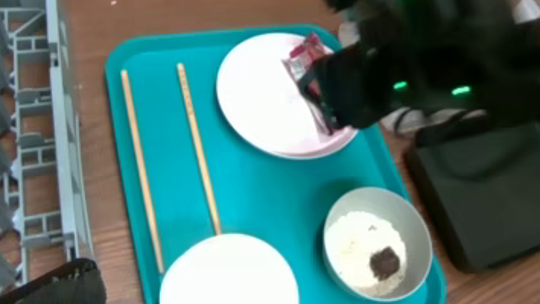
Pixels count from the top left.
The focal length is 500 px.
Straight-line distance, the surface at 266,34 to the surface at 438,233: 33 cm.
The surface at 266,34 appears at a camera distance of 64 cm.
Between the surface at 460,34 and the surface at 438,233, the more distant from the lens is the surface at 438,233.
